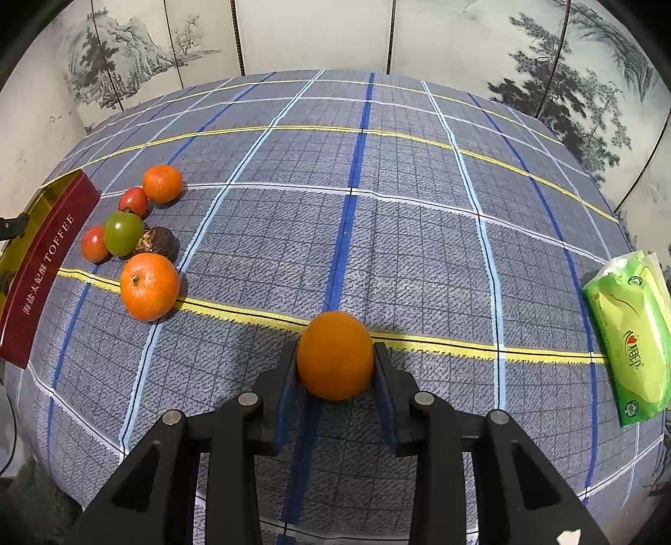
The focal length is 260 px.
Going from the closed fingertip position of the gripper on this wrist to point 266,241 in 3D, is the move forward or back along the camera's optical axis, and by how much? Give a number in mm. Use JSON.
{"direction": "forward", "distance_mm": 34}

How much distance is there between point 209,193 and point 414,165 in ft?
0.597

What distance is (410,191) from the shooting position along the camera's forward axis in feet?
0.621

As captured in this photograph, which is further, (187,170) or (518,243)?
(187,170)

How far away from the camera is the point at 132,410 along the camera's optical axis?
105 mm

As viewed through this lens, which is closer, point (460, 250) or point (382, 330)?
point (382, 330)

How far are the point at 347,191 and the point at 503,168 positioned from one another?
19.3 centimetres

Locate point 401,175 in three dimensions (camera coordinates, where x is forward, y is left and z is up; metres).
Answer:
(0.200, -0.058, 0.093)

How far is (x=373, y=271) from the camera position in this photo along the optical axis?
15.2 cm

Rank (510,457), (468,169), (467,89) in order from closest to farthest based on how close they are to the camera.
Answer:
(510,457) < (468,169) < (467,89)

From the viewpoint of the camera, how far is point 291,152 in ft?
0.713

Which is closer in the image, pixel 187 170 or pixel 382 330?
pixel 382 330

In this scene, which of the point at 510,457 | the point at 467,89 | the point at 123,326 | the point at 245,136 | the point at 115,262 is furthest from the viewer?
the point at 467,89

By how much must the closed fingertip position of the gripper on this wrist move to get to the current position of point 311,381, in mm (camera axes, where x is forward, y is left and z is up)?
(-30, 10, -3)

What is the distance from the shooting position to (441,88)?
1.212ft

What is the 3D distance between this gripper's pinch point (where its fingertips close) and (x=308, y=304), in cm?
3.2

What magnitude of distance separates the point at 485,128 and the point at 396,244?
293 mm

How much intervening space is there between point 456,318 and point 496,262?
0.198 feet

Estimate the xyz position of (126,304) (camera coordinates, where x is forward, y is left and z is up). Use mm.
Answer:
(114, 121, -12)

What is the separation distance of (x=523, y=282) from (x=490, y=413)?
0.127m

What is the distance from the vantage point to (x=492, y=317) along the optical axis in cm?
13.6

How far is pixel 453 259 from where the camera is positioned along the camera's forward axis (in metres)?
0.156

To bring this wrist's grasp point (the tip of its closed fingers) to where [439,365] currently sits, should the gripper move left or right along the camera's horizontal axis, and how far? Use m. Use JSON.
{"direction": "right", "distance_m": 0.055}

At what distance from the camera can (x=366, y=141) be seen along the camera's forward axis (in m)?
0.229

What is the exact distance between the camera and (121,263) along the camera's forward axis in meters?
0.156

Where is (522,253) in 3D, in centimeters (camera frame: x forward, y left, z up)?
(16.1, -14.8, 2.4)

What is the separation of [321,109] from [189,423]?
34.2cm
